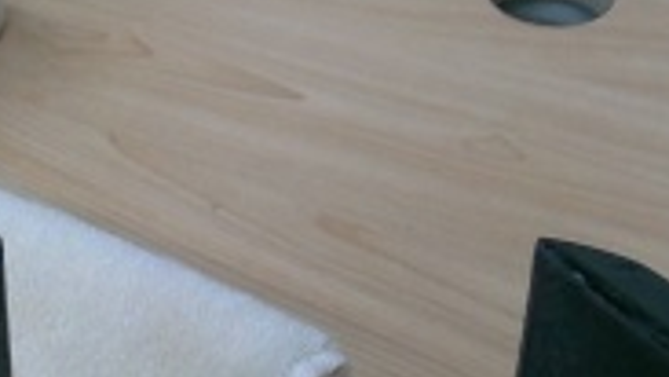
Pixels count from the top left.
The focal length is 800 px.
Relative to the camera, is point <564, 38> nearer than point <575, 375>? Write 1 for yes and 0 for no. 0
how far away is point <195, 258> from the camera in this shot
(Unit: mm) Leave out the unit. 250
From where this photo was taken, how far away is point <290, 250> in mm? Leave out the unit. 252
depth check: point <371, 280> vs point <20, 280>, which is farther point <371, 280>
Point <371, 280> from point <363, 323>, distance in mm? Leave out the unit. 16
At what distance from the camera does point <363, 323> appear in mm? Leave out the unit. 234
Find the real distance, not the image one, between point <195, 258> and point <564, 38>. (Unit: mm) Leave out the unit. 170
